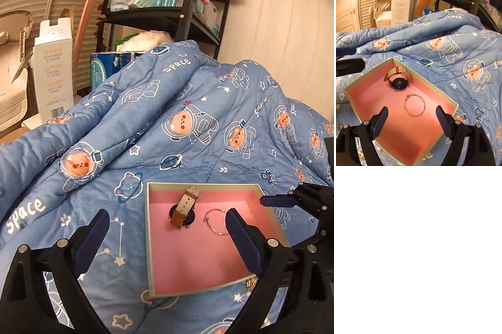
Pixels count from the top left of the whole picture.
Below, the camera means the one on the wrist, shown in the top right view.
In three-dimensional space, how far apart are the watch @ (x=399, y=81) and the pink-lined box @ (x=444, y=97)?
Roughly 11.5 centimeters

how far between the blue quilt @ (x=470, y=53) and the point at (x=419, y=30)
Roughly 17.3 centimeters

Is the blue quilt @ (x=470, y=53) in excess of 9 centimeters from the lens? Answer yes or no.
Yes

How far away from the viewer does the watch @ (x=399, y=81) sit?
Roughly 19.7 centimeters

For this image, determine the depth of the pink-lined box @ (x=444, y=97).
Roughly 15.6 centimeters

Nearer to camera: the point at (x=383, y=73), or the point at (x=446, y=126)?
The point at (x=446, y=126)

